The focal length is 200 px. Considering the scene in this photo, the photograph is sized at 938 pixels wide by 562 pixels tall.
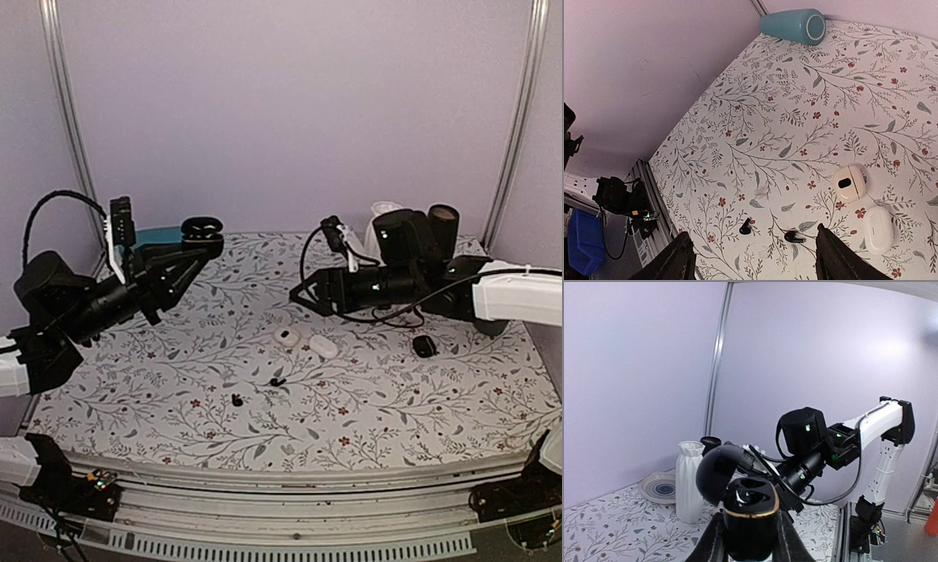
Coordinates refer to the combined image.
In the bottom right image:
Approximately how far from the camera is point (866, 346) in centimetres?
64.6

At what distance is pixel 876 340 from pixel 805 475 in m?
0.650

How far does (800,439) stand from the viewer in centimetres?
30.2

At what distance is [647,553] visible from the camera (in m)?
0.364

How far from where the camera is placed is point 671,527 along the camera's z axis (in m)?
0.483

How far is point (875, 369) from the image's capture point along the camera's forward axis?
64.2 centimetres

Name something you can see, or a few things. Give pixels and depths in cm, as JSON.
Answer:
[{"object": "charging case", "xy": [750, 510], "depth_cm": 6.7}]

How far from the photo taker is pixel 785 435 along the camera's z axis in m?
0.314

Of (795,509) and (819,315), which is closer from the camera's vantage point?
(795,509)

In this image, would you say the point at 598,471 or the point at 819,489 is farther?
the point at 819,489

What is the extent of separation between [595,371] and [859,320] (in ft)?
3.073

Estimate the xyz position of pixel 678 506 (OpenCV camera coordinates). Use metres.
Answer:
(-0.201, 0.249, 0.510)

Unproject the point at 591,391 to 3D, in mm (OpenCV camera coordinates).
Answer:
(-453, -81, 447)

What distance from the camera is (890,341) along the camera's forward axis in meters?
0.598

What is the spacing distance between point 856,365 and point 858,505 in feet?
1.670

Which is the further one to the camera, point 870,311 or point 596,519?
point 870,311

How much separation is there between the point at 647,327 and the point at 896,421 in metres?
0.783

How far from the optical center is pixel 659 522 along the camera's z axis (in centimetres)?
48.6
